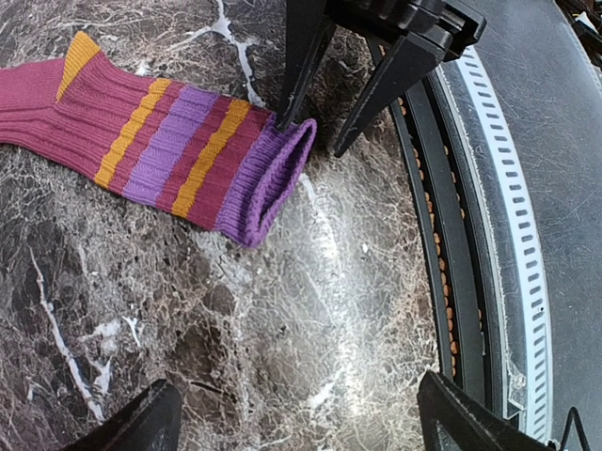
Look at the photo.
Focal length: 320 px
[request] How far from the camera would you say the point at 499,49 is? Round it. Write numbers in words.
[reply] Twenty-six centimetres.
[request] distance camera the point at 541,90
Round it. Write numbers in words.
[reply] Twenty-seven centimetres.
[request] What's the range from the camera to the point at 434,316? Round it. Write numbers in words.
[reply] Nineteen centimetres.
